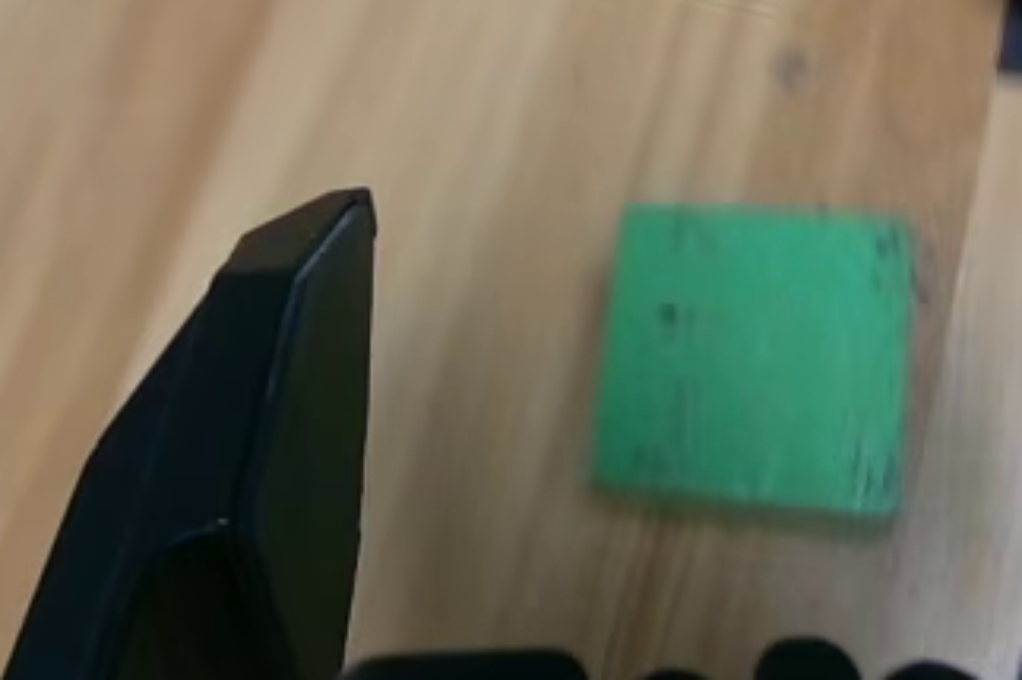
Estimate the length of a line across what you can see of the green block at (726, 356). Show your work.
Actual span ~ 4.2 cm
Endpoints: (600, 347), (909, 371)
Span in the image = sqrt((909 - 600)**2 + (371 - 347)**2) = 310 px
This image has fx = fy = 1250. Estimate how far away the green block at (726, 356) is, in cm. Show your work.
Depth = focal length * actual span / span in the image = 1250 * 4.2 / 310 = 16.9 cm
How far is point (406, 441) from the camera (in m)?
0.212
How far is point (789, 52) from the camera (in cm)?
22.7
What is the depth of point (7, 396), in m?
0.229
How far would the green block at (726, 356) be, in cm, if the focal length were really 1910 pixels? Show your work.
Depth = focal length * actual span / span in the image = 1910 * 4.2 / 310 = 25.9 cm
